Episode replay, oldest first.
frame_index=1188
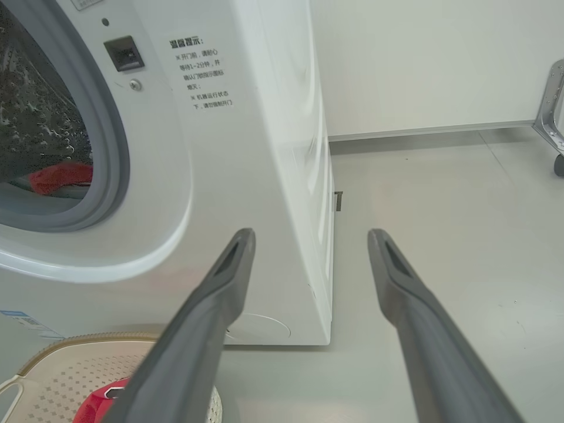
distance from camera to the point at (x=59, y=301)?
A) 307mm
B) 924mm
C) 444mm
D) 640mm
C) 444mm
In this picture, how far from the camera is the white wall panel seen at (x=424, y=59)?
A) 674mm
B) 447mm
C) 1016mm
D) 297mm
A) 674mm
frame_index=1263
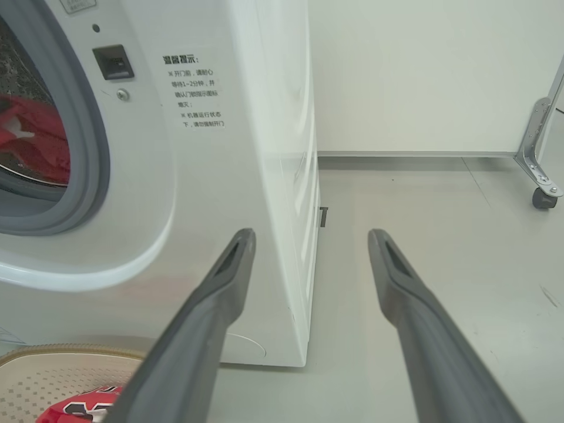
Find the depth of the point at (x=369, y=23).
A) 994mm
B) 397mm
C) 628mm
C) 628mm
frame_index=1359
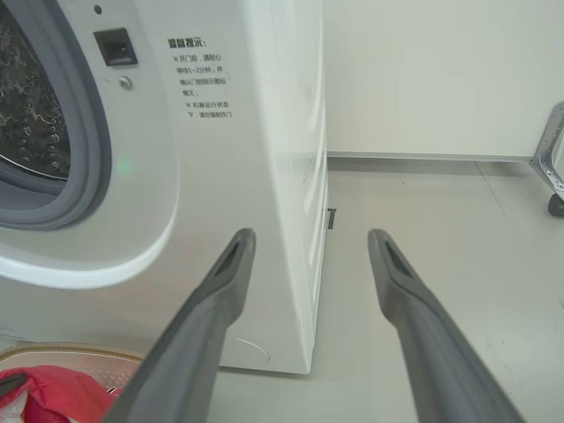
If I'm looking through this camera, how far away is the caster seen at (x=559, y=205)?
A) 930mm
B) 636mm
B) 636mm
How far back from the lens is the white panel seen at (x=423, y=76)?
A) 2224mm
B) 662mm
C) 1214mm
B) 662mm
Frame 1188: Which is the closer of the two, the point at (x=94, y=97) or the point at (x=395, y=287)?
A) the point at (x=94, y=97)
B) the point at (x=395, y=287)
B) the point at (x=395, y=287)
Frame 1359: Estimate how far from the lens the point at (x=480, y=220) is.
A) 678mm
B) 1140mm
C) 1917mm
A) 678mm
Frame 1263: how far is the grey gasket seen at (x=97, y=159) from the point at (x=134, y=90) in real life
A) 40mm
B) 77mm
B) 77mm
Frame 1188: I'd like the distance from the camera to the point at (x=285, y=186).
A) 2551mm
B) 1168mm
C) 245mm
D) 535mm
C) 245mm
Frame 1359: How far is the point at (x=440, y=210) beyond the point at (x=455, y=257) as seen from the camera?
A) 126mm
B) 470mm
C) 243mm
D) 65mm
A) 126mm
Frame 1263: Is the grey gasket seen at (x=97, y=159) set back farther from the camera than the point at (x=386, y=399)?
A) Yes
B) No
B) No
